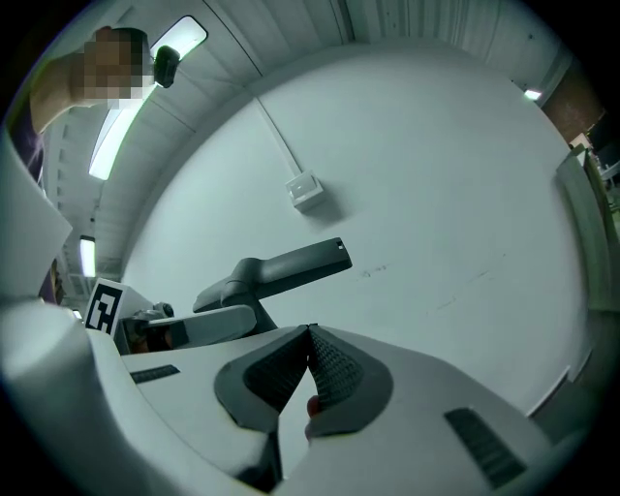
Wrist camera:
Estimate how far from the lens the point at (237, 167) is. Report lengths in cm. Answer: The depth at the point at (237, 167) is 53.8 centimetres.
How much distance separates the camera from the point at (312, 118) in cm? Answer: From the viewpoint of this photo, the point at (312, 118) is 45.4 centimetres away.
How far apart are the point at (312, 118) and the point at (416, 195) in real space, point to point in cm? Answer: The segment joining the point at (312, 118) and the point at (416, 195) has a length of 46.9 centimetres.
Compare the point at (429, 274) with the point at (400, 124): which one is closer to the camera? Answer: Of the point at (429, 274) and the point at (400, 124), the lower depth value goes to the point at (429, 274).
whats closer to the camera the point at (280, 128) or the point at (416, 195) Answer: Weighing the point at (280, 128) against the point at (416, 195) for camera distance, the nearer is the point at (416, 195).
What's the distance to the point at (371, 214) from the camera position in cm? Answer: From where the picture was taken, the point at (371, 214) is about 34.9 centimetres away.
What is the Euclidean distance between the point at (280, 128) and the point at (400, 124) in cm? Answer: The Euclidean distance from the point at (280, 128) to the point at (400, 124) measures 45.2 centimetres.
